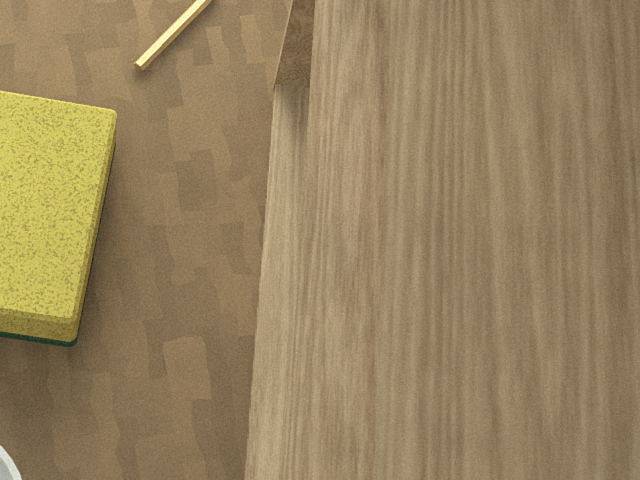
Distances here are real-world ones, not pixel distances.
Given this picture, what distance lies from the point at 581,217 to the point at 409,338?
5.2 centimetres

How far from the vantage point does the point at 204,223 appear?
702 millimetres

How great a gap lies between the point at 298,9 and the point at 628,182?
1.222ft

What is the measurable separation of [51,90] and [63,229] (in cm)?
10.0

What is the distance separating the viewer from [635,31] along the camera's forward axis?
347 millimetres

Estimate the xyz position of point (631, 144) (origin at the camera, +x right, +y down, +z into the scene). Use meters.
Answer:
(0.073, -0.022, 0.332)

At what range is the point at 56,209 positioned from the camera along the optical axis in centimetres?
65.9

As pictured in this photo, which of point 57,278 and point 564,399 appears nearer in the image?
point 564,399

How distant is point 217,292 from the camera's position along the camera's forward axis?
68.6cm

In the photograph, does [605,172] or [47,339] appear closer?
[605,172]

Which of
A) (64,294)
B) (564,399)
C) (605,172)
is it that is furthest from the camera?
(64,294)

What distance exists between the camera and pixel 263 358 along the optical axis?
2.189 feet

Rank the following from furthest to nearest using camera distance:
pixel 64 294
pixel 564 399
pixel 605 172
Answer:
pixel 64 294
pixel 605 172
pixel 564 399

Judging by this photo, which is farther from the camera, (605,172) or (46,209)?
(46,209)

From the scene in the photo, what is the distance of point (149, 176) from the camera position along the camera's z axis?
2.325 feet

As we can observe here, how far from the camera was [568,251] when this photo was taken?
0.317 metres

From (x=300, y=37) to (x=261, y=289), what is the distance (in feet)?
0.413

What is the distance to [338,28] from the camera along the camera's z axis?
54.6cm

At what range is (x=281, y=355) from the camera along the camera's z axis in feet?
2.196

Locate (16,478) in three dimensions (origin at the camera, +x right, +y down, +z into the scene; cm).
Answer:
(-11.9, 9.4, 55.6)

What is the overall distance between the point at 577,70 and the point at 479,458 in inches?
4.02

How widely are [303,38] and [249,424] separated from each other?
0.192m

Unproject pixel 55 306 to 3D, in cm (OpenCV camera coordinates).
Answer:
(-11.9, 3.0, 63.7)
